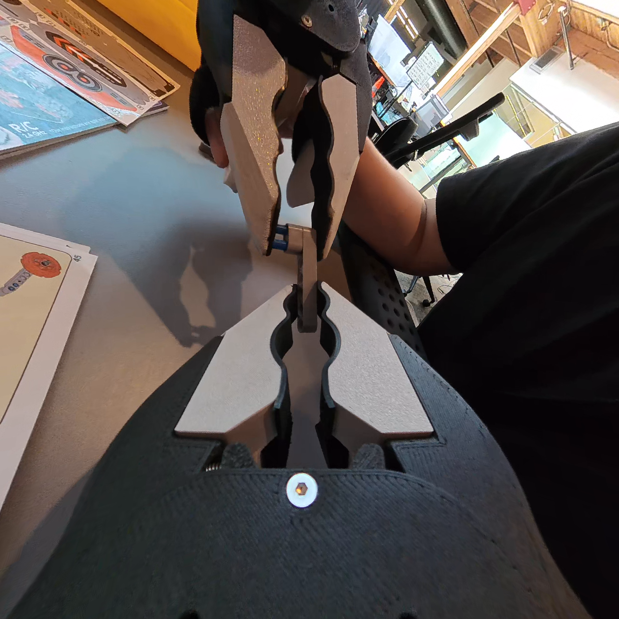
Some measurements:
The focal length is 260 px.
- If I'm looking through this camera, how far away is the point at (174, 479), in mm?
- 55 millimeters
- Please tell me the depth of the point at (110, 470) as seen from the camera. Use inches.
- 2.3 inches
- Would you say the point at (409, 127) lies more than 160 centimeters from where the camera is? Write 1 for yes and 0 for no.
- 0
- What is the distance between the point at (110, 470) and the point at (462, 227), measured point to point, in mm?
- 357 millimeters
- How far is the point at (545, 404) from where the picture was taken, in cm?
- 21.0 centimeters
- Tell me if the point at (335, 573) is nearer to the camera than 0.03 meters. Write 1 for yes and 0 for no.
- 0
